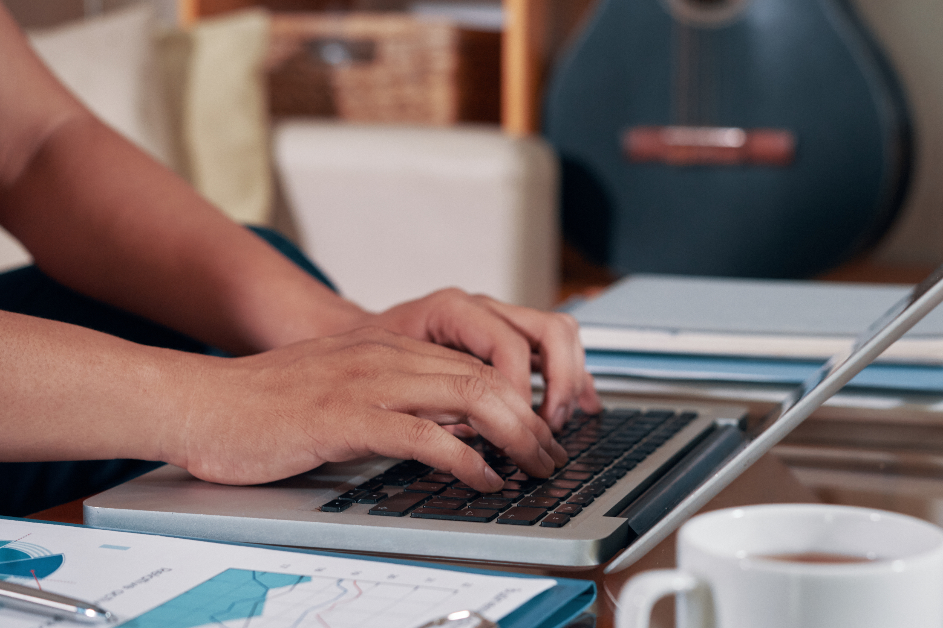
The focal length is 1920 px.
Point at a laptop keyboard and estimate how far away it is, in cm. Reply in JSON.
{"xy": [523, 492], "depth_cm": 76.8}
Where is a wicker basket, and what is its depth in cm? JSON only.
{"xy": [381, 68], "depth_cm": 224.2}
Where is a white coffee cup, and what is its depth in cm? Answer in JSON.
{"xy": [801, 611], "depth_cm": 57.8}
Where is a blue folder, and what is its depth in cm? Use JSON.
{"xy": [806, 367], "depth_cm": 97.3}
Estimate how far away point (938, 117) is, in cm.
226.6
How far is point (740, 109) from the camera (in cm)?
210.7
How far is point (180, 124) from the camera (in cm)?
203.0
